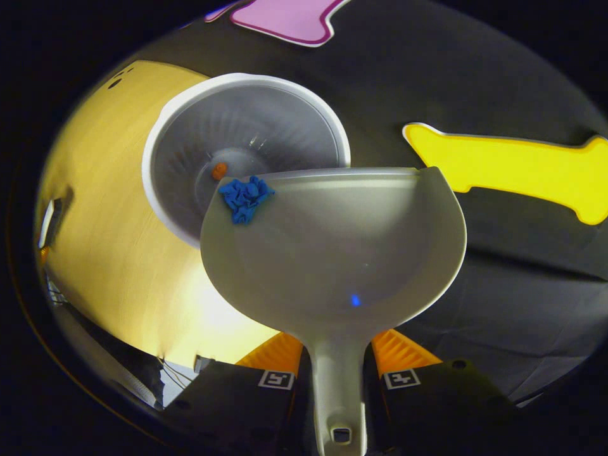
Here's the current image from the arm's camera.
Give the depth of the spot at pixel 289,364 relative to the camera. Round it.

0.08 meters, roughly.

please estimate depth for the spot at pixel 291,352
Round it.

The camera is 0.09 meters from the spot at pixel 291,352.

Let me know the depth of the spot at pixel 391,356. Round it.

The depth is 0.08 meters.

